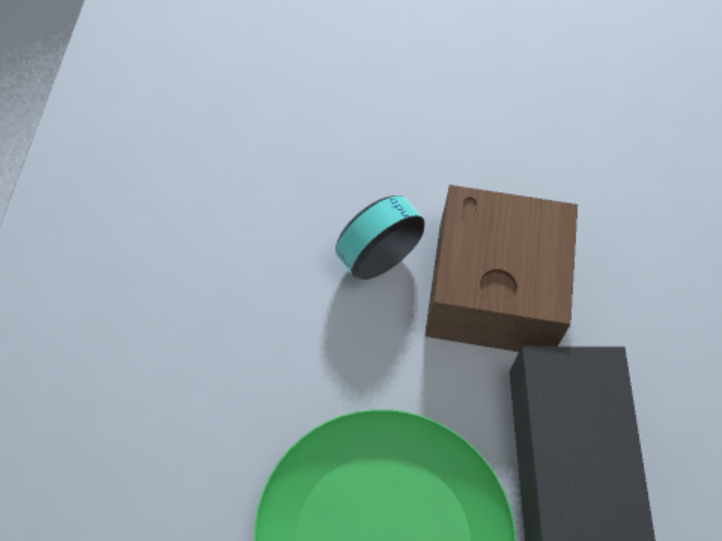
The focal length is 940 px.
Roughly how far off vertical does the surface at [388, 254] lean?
0°
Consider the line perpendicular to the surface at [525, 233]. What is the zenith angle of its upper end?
0°
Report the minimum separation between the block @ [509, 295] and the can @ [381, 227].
0.6 in
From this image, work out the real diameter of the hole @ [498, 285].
1.3 in
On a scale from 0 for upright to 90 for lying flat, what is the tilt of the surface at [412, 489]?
90°
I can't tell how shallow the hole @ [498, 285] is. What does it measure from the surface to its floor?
0.3 in
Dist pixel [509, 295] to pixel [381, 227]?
5.0 in
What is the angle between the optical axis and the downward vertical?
28°
